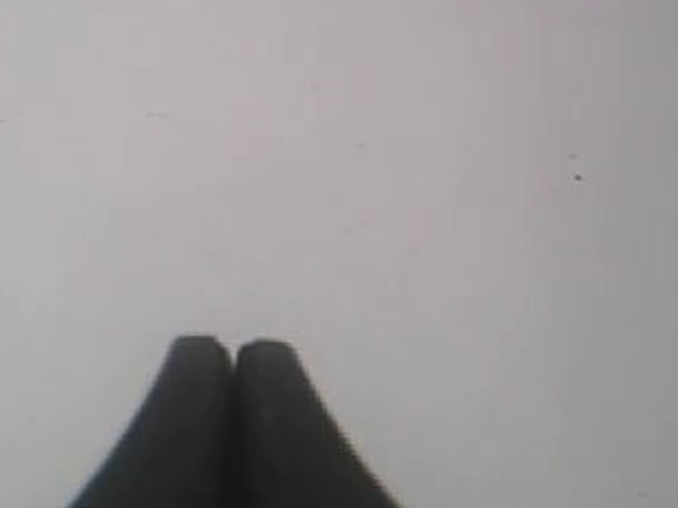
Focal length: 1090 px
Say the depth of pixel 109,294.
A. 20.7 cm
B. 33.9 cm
B. 33.9 cm
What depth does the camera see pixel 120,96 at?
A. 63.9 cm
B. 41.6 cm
B. 41.6 cm
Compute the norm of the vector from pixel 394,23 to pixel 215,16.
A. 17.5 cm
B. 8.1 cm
B. 8.1 cm
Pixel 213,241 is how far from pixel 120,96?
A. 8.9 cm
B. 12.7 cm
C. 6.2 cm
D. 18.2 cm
A. 8.9 cm
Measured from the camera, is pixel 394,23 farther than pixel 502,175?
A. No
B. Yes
B. Yes
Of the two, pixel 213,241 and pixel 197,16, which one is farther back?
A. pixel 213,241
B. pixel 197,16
B. pixel 197,16
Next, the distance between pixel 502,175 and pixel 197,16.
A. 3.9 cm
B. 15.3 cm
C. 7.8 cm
B. 15.3 cm
